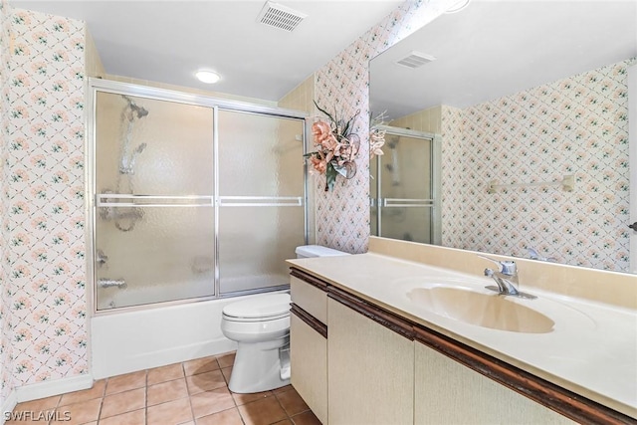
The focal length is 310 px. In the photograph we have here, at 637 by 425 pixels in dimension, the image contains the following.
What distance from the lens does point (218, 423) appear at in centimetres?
153

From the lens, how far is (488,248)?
1.28 m

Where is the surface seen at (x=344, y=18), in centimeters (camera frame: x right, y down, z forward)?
(16, -115, 183)

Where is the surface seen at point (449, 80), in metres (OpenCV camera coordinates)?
(0.62, -0.63, 1.46)

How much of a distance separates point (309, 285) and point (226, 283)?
117 cm

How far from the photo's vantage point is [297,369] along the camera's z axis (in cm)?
151

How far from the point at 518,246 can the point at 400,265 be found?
1.69 feet

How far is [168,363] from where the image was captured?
2109mm

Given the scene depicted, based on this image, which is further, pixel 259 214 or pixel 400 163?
pixel 259 214

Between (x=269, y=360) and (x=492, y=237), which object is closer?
(x=492, y=237)

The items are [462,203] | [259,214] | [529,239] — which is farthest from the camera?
[259,214]

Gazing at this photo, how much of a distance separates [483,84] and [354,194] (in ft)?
3.26

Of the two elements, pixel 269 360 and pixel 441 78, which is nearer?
pixel 441 78

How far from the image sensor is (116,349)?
1984 millimetres

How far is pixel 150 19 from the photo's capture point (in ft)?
6.06

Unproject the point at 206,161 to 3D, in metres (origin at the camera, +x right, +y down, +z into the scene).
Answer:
(-0.83, -0.37, 2.28)

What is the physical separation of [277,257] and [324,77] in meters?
1.48

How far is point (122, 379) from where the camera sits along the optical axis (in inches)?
76.0

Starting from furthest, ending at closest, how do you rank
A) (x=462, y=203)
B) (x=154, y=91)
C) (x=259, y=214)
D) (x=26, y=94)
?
(x=259, y=214) → (x=154, y=91) → (x=26, y=94) → (x=462, y=203)

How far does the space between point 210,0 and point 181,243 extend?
60.0 inches

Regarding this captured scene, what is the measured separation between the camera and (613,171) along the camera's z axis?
945mm

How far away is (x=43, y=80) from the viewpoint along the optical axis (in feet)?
5.73

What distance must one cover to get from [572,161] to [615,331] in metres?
0.57
